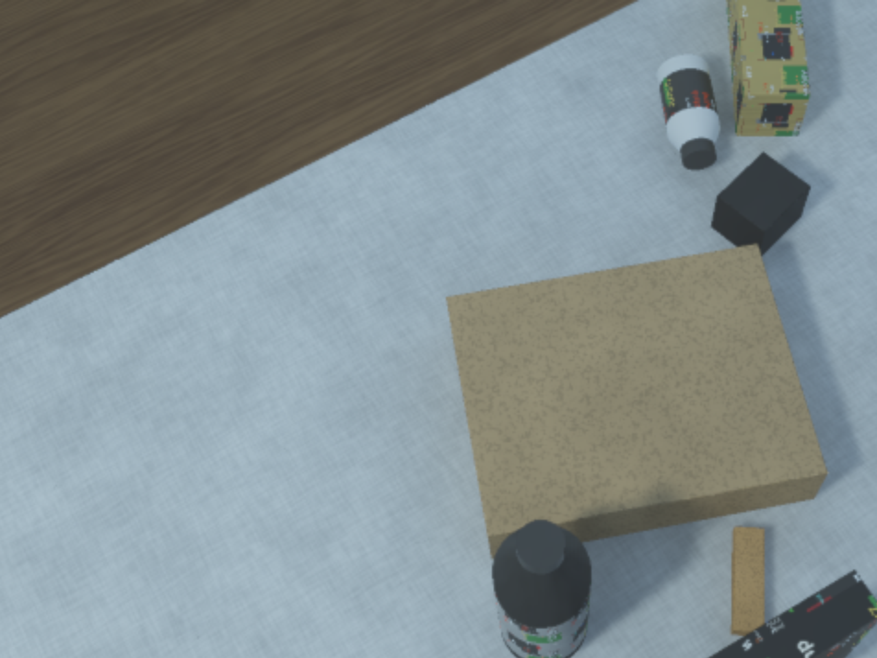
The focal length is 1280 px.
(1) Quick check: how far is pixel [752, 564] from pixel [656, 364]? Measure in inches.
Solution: 6.5 inches
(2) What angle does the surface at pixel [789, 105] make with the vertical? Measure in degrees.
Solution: 0°
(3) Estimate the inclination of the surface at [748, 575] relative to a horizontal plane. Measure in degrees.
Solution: 0°
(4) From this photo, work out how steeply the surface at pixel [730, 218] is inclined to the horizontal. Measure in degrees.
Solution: 89°
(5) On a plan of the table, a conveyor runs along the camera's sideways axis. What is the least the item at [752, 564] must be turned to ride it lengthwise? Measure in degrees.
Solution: 83°
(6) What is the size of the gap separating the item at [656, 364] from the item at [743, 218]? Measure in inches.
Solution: 0.7 inches
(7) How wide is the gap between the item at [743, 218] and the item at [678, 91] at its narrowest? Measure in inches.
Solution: 1.3 inches
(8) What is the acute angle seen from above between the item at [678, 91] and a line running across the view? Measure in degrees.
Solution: 86°
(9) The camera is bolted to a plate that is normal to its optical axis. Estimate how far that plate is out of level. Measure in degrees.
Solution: 27°
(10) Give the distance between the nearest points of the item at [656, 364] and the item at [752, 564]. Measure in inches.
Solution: 0.5 inches
